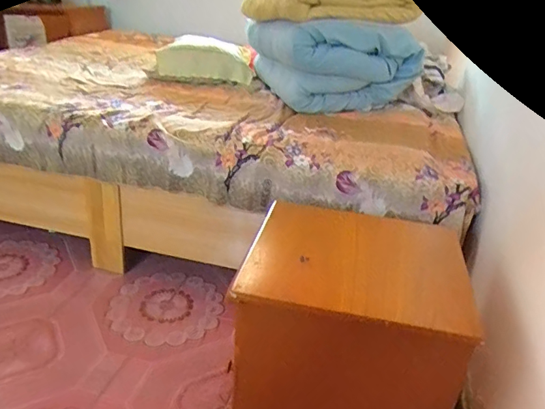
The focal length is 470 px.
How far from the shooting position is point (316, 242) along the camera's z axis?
3.133 ft

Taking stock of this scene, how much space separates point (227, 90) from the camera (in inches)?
73.81

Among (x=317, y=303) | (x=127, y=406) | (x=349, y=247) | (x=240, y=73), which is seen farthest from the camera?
(x=240, y=73)

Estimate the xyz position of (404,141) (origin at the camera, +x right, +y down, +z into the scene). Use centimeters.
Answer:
(40.1, -19.3, 142.8)

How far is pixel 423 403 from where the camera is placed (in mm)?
825

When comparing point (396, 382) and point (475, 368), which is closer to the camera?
point (396, 382)

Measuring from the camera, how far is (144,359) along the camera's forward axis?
134.7cm

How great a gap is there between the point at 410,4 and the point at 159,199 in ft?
3.501

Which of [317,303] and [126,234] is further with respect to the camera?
[126,234]

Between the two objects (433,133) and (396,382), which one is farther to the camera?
(433,133)

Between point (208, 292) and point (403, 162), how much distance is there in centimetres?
80.1

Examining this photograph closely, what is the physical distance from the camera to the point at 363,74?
5.288ft

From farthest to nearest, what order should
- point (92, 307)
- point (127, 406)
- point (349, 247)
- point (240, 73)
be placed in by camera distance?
point (240, 73) → point (92, 307) → point (127, 406) → point (349, 247)

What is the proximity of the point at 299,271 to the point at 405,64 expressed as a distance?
1.034 m

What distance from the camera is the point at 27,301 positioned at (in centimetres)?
150.0

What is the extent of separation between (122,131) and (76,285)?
53.8cm

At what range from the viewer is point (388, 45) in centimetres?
156.0

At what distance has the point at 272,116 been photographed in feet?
5.164

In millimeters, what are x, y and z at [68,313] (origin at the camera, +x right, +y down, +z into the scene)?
(-643, 345, 1484)

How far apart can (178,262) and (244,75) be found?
85.5cm

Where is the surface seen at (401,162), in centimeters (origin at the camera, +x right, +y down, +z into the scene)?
(35.2, -11.5, 128.4)

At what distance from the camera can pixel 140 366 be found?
4.342 feet

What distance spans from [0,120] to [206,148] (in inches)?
26.40
